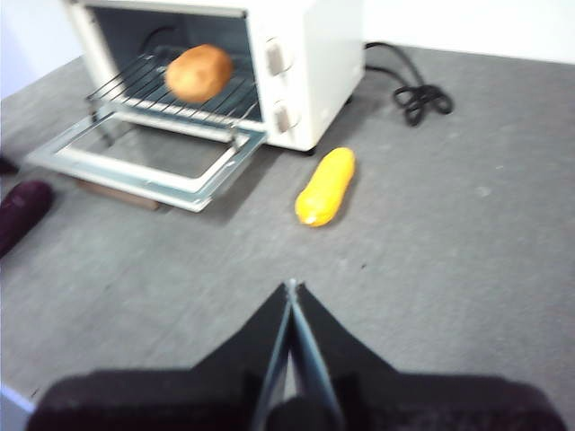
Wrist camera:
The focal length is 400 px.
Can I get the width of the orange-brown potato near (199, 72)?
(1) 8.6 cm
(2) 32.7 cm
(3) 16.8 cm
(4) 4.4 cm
(1) 8.6 cm
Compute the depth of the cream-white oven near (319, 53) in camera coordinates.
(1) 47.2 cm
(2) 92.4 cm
(1) 47.2 cm
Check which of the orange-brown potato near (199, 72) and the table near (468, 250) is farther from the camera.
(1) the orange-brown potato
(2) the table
(1) the orange-brown potato
